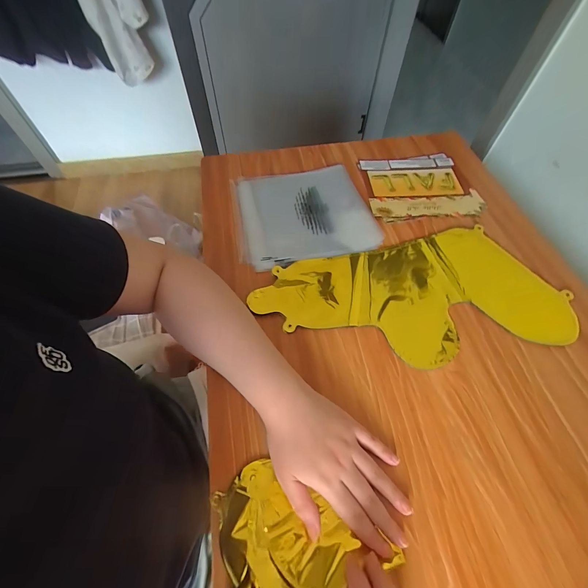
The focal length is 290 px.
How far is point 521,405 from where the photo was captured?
0.348m

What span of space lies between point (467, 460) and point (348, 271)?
0.268 m

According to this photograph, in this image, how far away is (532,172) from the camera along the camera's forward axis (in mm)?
770

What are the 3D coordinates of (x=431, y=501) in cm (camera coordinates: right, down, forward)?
(14.0, 21.2, 29.9)

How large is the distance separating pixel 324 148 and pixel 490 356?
0.481 metres

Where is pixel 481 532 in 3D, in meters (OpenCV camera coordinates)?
(0.183, 0.232, 0.286)

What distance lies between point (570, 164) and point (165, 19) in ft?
4.597

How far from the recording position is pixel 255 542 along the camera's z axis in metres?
0.273

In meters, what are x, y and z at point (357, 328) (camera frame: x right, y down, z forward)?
(0.085, 0.047, 0.392)

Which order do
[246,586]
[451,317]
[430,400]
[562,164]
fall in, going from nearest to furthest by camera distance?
[246,586] → [430,400] → [451,317] → [562,164]

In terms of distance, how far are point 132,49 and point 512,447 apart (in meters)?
1.566

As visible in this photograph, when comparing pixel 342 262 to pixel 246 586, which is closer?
pixel 246 586

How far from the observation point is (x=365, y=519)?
0.910ft

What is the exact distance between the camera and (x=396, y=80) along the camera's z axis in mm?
1329

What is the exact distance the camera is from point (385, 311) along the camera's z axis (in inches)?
16.18

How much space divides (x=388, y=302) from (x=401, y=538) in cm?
26.5

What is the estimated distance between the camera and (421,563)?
0.273 meters

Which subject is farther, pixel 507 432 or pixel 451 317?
pixel 451 317

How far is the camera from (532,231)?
538mm

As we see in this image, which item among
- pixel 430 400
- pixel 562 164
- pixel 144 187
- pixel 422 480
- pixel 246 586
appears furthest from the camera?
pixel 144 187

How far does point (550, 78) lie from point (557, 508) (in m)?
0.773

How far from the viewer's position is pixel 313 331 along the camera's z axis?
39.2 centimetres

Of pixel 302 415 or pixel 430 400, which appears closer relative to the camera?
pixel 302 415
